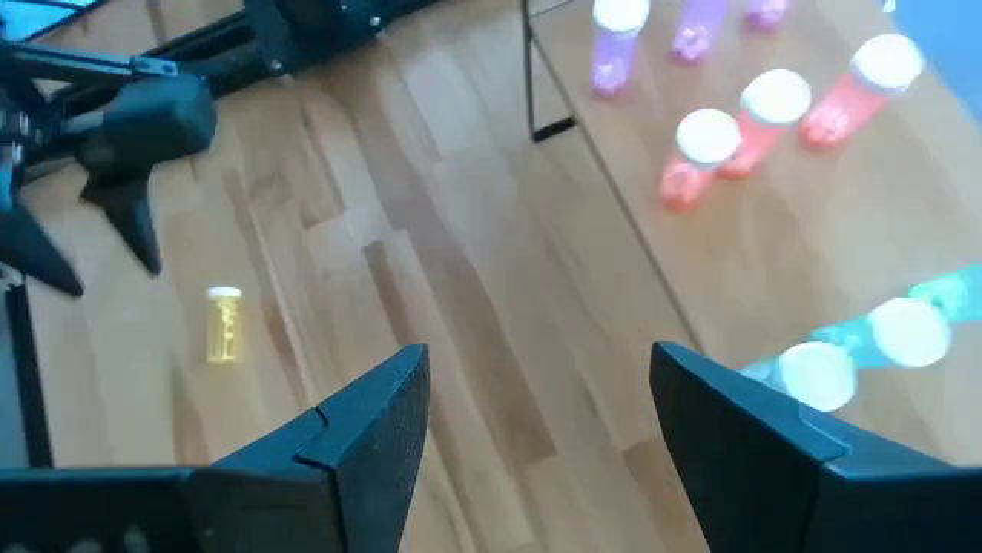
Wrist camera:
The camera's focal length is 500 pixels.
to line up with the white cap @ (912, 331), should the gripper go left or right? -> Right.
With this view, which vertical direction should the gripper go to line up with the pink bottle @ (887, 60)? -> Up.
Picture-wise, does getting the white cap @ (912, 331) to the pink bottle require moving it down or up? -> Up.
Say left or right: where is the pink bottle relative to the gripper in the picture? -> Right.
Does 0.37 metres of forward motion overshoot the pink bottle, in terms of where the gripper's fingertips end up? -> Yes.
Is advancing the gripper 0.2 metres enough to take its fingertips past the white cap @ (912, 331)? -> Yes.
